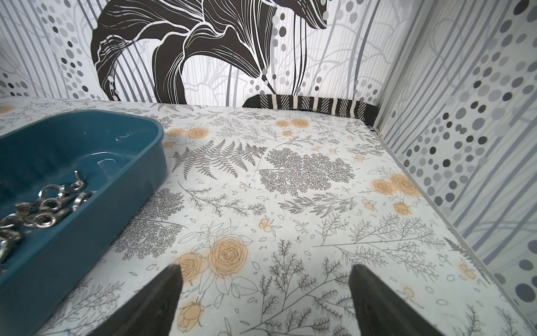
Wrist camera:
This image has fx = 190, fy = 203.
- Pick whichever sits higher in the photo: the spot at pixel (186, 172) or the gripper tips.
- The spot at pixel (186, 172).
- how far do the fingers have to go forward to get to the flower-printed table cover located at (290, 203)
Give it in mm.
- Approx. 142 mm.
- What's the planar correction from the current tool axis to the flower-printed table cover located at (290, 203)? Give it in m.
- 0.030 m to the right, 0.063 m down.
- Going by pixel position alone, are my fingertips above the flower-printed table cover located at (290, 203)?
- No.
